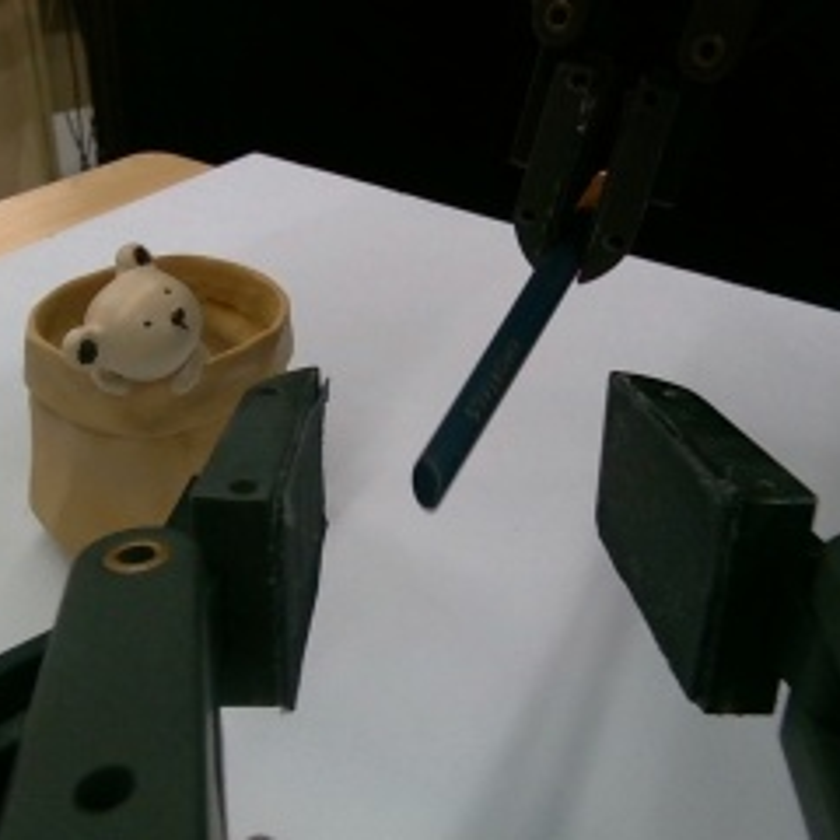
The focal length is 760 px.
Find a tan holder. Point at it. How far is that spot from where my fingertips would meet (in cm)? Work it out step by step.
Where the fingertips would meet: pixel (455, 433), depth: about 11.2 cm
Tan holder: pixel (155, 411), depth: about 19.7 cm
Forward = object depth - fingertip depth = 19.7 - 11.2 = 8.5 cm
Right of the fingertips: about -7.0 cm
Down from the fingertips: about -0.4 cm
Distance = sqrt(forward^2 + right^2 + down^2) = sqrt(8.5^2 + (-7.0)^2 + (-0.4)^2) = 11.0 cm
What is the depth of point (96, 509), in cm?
21.5
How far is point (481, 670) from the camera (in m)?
0.22
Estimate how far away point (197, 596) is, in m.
0.07
